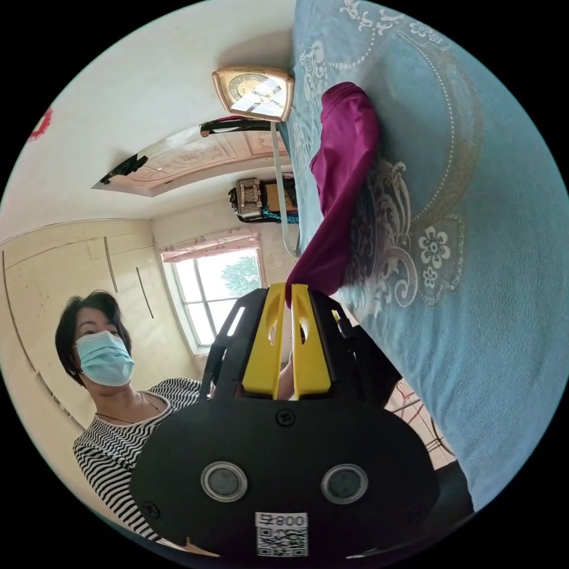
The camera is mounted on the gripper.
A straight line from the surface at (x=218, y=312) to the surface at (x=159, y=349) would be 7.0ft long.
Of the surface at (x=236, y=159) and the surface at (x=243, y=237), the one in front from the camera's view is the surface at (x=236, y=159).
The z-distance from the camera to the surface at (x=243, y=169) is 7.5ft.
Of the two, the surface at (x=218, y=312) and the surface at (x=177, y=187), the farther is the surface at (x=218, y=312).
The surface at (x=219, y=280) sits 15.2ft from the camera.
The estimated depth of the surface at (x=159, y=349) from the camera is 12.3ft.
